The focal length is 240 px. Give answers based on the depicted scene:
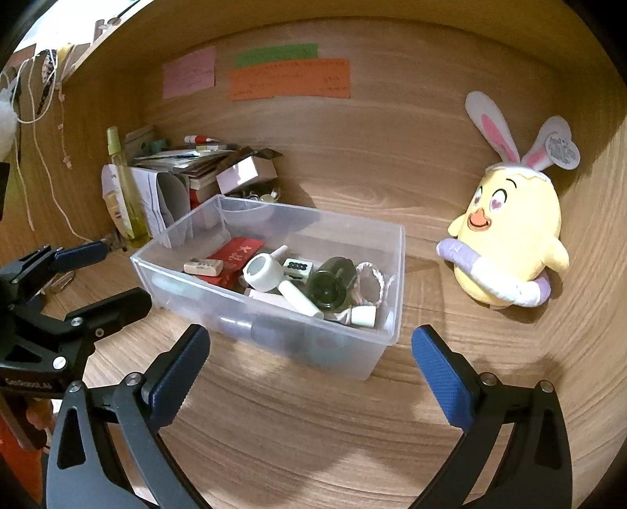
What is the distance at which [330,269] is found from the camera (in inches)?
9.35

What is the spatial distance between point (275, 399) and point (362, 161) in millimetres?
327

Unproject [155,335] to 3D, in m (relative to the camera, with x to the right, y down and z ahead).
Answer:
(-0.169, 0.084, 0.218)

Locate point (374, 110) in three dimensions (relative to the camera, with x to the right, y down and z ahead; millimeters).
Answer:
(92, -211, 285)

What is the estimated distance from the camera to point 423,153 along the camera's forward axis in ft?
0.972

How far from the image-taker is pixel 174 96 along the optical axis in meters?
0.350

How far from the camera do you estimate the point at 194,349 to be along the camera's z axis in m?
0.090

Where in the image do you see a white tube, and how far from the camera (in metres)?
(300, 300), 0.227 metres

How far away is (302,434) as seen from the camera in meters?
0.151

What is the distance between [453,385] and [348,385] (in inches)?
5.34

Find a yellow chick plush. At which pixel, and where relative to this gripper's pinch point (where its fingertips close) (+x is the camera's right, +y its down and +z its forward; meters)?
(510,242), offset (0.202, -0.053, 0.052)

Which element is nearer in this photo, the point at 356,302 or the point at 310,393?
the point at 310,393

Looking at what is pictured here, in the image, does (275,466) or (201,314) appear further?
(201,314)

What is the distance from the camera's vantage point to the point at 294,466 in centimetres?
12.8

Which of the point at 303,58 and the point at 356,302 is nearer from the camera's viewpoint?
the point at 356,302

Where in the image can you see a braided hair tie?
[374,280]

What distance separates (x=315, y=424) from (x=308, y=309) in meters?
0.103

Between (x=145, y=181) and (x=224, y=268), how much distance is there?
0.194 m

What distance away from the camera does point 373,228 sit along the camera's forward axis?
0.883 ft

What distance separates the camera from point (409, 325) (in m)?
0.236
